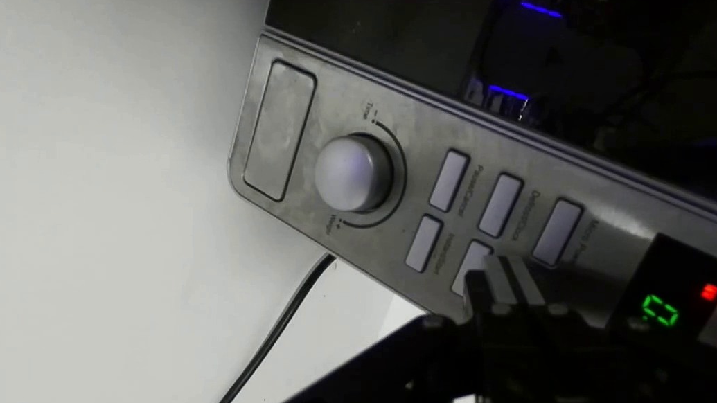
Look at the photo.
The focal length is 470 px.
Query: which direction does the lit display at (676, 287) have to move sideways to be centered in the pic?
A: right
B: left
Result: B
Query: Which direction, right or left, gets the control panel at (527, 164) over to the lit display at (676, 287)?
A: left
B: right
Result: B
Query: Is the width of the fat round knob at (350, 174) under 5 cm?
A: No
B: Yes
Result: B
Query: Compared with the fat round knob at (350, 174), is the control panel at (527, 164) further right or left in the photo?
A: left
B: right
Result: B
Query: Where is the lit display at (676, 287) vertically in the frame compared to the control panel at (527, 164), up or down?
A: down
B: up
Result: A
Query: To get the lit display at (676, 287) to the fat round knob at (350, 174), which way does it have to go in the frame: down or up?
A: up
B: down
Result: A
